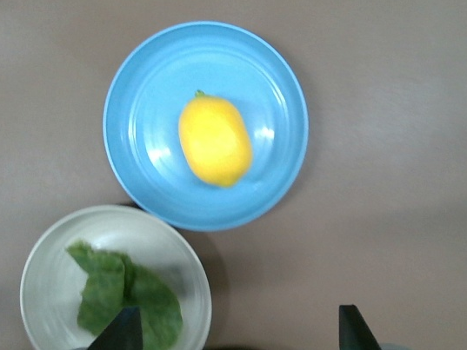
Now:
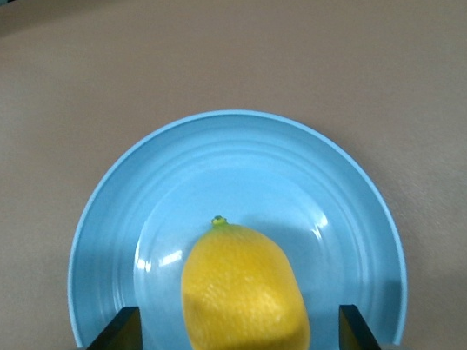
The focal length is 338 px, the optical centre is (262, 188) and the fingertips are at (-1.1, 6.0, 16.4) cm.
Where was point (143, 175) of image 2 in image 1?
[147, 65]
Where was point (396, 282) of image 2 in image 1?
[302, 129]
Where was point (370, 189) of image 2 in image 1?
[291, 78]
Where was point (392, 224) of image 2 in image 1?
[301, 95]
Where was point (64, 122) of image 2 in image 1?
[83, 26]
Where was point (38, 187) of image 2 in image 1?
[68, 72]
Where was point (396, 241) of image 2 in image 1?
[304, 108]
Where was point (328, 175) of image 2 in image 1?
[268, 68]
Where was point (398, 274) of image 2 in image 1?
[303, 124]
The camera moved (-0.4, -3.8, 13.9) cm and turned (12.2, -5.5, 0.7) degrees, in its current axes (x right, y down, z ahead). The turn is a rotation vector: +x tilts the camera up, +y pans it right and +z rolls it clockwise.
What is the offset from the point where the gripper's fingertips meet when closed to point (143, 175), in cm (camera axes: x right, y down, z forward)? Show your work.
Same point in image 1: (147, 65)
Lens distortion: small
Without the rotation = (147, 65) rotated by (-12.2, 5.5, -0.7) degrees = (186, 145)
Shift in x = 186 − 143 = 43 px
Pixels from centre = 186 − 262 = -76 px
Depth = (focal length × move right − pixels from centre × move ahead) ÷ shift = (338 × (-0.4) − (-76) × 13.9) ÷ 43 = (-135.2 − (-1056.4)) ÷ 43 = 921.2 ÷ 43 = 21.4 cm
Right of the camera = (x − centre x) × depth ÷ focal length = (143 − 262) × 21.4 ÷ 338 = -7.5 cm
Down from the camera = (y − centre y) × depth ÷ focal length = (175 − 188) × 21.4 ÷ 338 = -0.8 cm
From the fingertips = (right, down, depth) − fingertips = (-7.5, -0.8, 21.4) − (-1.1, 6.0, 16.4) = (-6.4, -6.8, 5.0) cm
Is that point where the fingertips would close? no
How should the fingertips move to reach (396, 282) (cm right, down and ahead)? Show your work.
Same point in image 1: (302, 129)
Lens distortion: small
Without the rotation = (302, 129) rotated by (-12.2, 5.5, -0.7) degrees = (334, 201)
Shift in y = 201 − 282 = -81 px
Pixels from centre = 201 − 188 = 13 px
Depth = (focal length × move down − pixels from centre × move ahead) ÷ shift = (338 × (-3.8) − 13 × 13.9) ÷ (-81) = (-1284.4 − 180.7) ÷ (-81) = -1465.1 ÷ (-81) = 18.1 cm
Right of the camera = (x − centre x) × depth ÷ focal length = (396 − 262) × 18.1 ÷ 338 = 7.2 cm
Down from the camera = (y − centre y) × depth ÷ focal length = (282 − 188) × 18.1 ÷ 338 = 5.0 cm
From the fingertips = (right, down, depth) − fingertips = (7.2, 5.0, 18.1) − (-1.1, 6.0, 16.4) = (8.3, -1.0, 1.7) cm
Is that point where the fingertips would close? no
